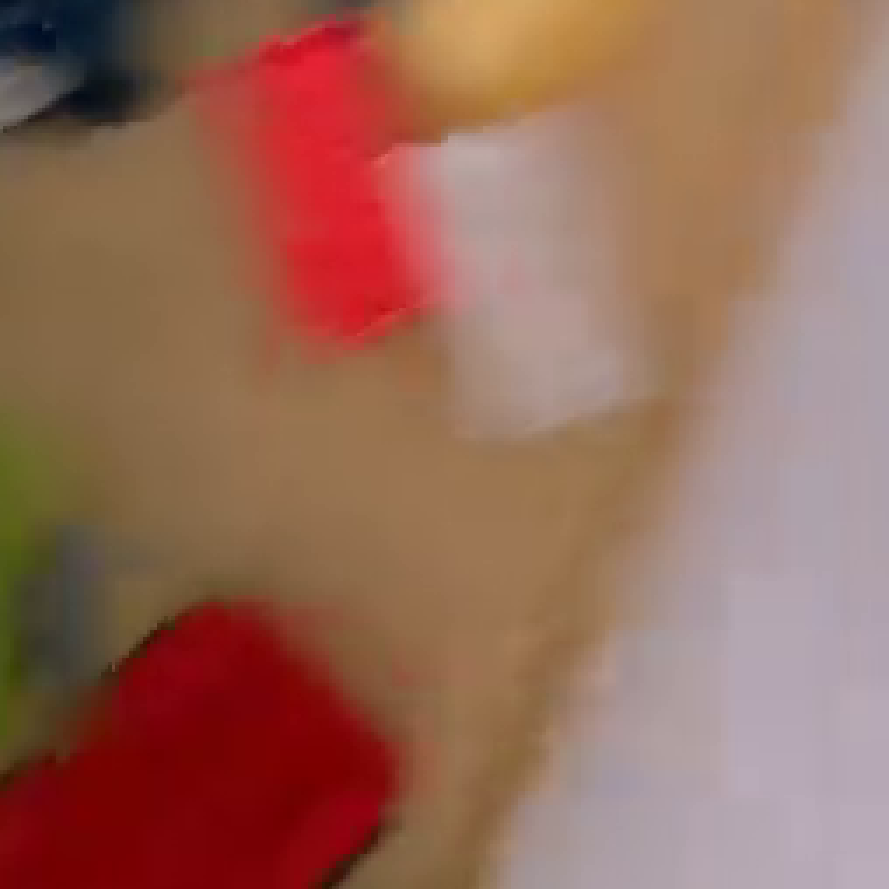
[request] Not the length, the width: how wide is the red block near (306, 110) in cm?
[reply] 3.1 centimeters
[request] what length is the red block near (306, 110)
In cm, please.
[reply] 6.5 centimeters
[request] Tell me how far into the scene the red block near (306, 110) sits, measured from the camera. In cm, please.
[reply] 28.5 centimeters
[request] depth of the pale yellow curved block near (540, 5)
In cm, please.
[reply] 26.7 centimeters
